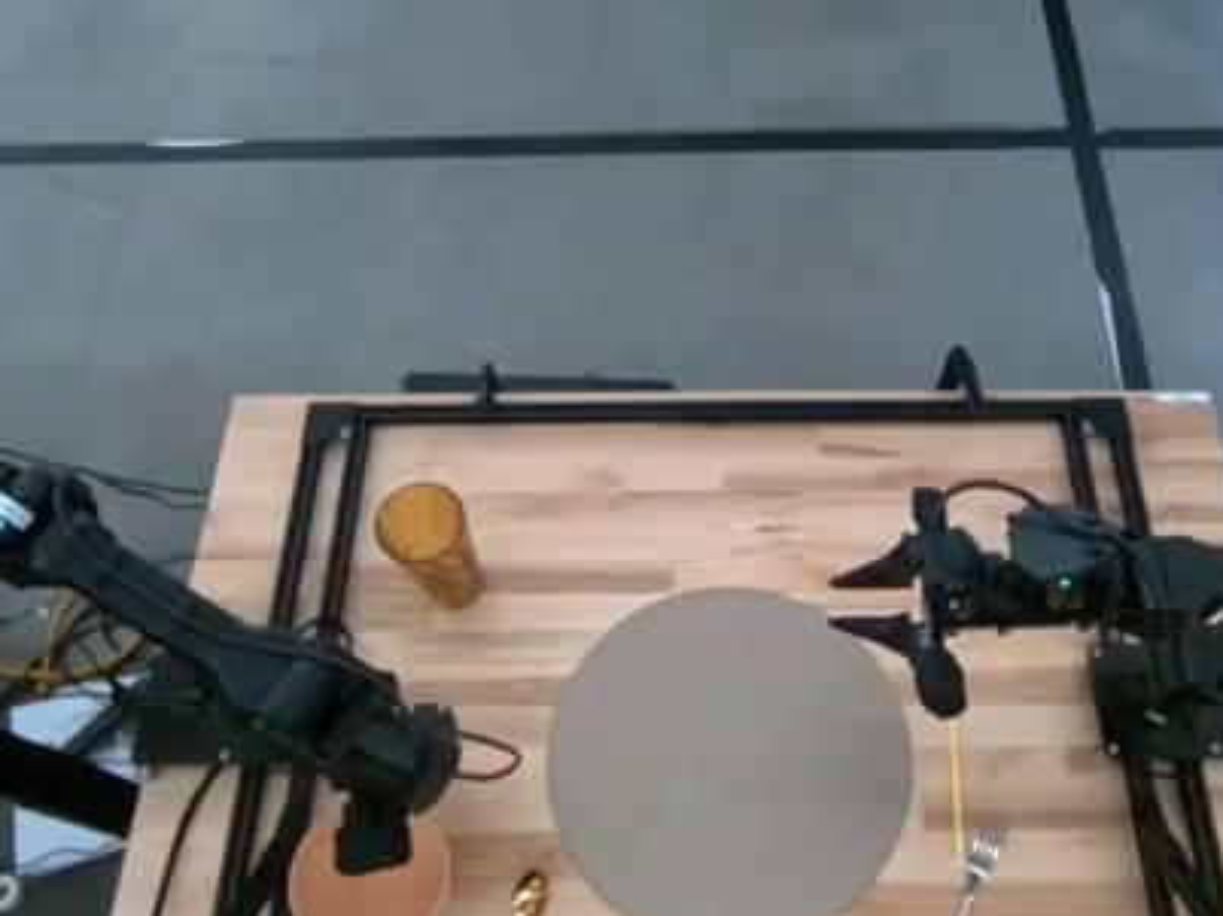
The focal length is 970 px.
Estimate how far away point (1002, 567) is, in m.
0.776
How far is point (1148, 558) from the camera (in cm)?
74.8
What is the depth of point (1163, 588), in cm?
73.5
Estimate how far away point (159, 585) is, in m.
0.692
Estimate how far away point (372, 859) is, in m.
0.808
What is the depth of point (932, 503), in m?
0.819
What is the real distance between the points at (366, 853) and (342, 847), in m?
0.022
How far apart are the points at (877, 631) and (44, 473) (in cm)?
65.7
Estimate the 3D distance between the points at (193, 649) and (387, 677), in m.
0.227
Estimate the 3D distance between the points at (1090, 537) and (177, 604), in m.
0.655
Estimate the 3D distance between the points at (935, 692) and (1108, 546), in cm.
16.7
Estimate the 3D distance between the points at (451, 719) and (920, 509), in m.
0.449
